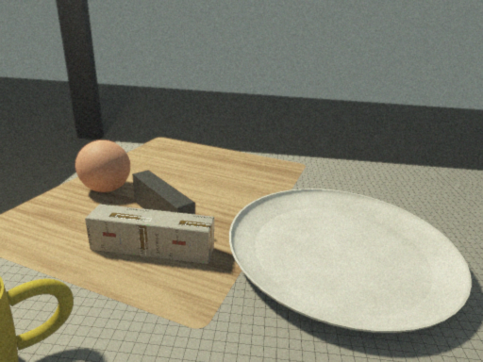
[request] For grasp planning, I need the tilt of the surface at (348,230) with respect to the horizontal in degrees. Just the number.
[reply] 0
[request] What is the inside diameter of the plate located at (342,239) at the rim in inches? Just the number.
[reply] 8.9
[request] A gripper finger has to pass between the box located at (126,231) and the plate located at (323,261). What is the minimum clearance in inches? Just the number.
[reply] 0.6
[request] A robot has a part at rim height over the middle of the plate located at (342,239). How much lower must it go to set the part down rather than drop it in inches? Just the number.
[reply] 0.5
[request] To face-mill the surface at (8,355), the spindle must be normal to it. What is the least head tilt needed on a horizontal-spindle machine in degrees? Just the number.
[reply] 5
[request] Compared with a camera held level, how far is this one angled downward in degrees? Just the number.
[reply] 25
